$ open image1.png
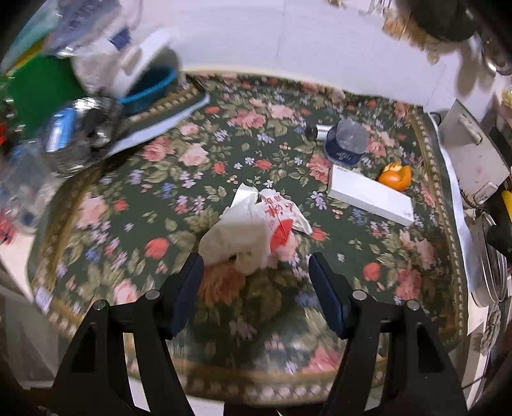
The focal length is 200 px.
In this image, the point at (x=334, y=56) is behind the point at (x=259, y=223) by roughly 0.117 meters.
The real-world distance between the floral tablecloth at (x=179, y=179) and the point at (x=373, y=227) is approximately 0.263 meters.
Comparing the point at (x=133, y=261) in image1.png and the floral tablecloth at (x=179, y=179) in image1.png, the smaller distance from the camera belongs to the point at (x=133, y=261) in image1.png.
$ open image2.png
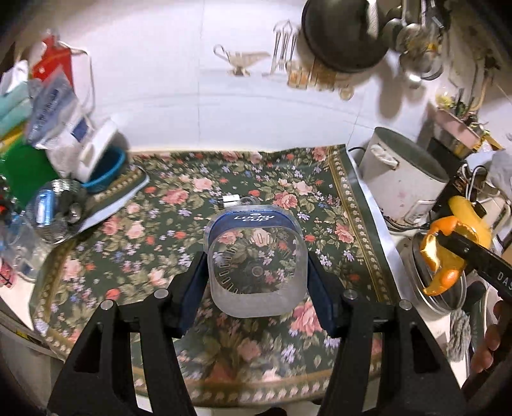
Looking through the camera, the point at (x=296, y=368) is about 0.204 meters away.
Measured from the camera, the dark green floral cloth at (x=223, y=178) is 0.482 meters away.
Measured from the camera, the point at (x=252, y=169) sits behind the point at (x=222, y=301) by 0.440 meters.
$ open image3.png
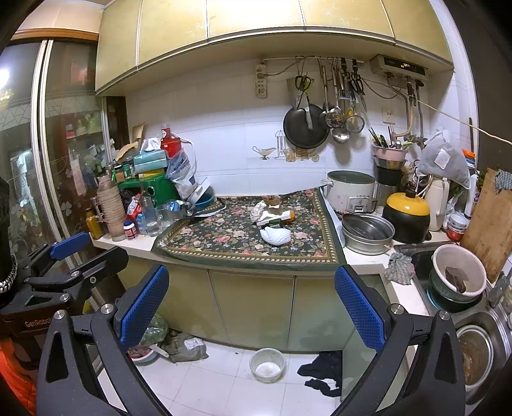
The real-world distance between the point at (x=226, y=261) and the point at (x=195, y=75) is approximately 0.974 meters.
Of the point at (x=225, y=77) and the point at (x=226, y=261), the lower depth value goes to the point at (x=226, y=261).
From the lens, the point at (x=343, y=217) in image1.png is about 0.233 meters away.
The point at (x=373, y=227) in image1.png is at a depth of 0.230 meters.
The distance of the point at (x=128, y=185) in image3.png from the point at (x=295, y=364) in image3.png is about 1.330 meters.
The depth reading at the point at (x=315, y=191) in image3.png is 1.011 meters.
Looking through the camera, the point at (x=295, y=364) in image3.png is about 0.827 meters away.
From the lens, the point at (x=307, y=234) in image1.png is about 0.216 meters away.
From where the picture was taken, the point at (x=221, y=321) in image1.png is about 0.160 meters away.
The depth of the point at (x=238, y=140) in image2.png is 0.490 meters.
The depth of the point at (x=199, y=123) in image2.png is 0.439 meters.
